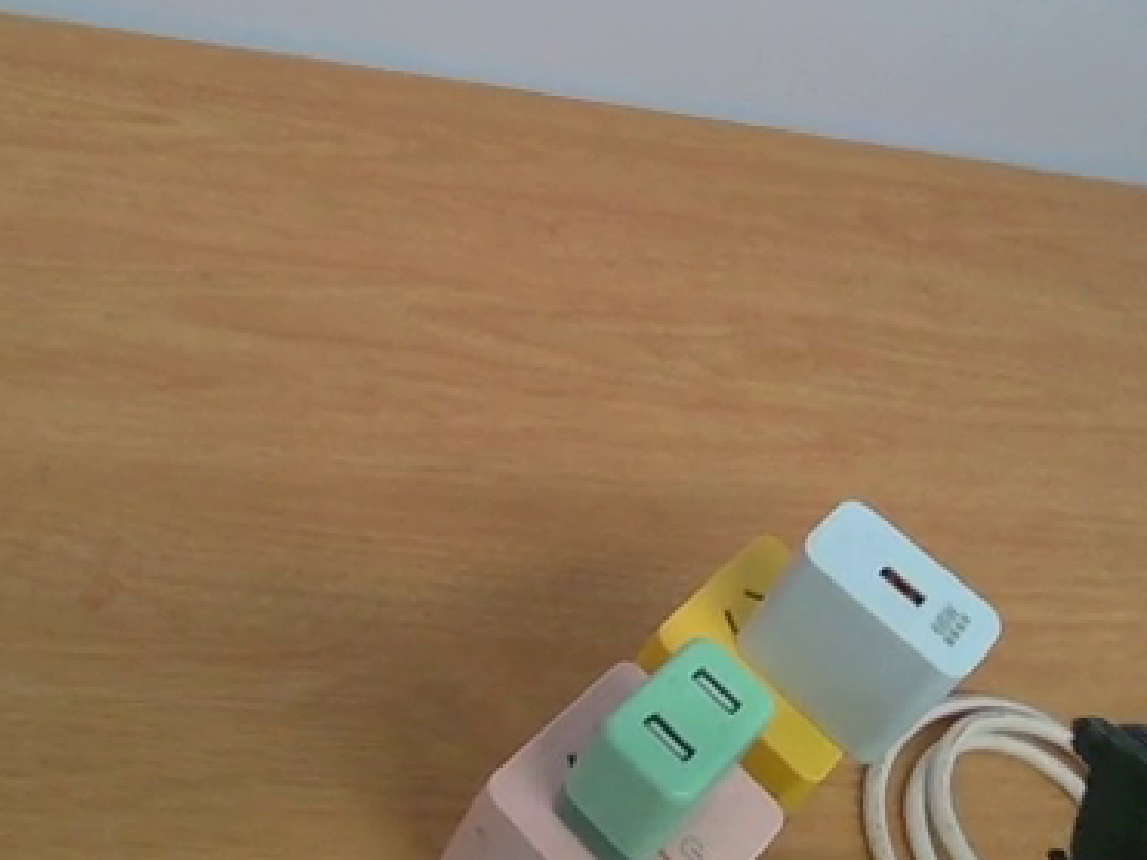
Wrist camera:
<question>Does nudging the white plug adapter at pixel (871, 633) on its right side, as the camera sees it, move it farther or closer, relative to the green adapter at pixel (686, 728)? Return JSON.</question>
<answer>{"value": "closer"}</answer>
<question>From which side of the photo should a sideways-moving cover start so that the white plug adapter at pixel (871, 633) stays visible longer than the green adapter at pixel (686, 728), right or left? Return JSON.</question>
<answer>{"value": "left"}</answer>
